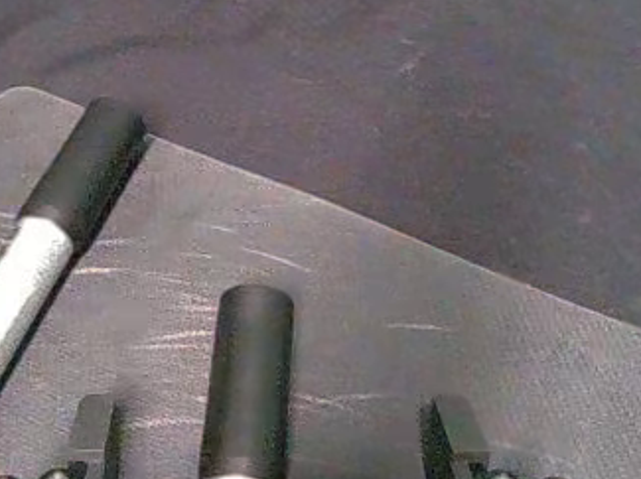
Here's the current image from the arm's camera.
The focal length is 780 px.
**Question:** whether pixel column 267, row 296 is farther from the viewer than pixel column 476, row 454
(yes/no)
**Answer:** yes

**Question:** What's the range from the camera to pixel column 160, row 150 in m?
**Answer:** 0.235 metres

**Question:** Does the camera see pixel column 34, row 168 at a greater distance than pixel column 379, row 428? (yes/no)
**Answer:** yes

**Question:** Straight-line distance, pixel column 34, row 168 to pixel column 324, row 150 in m?
**Answer:** 0.089 metres

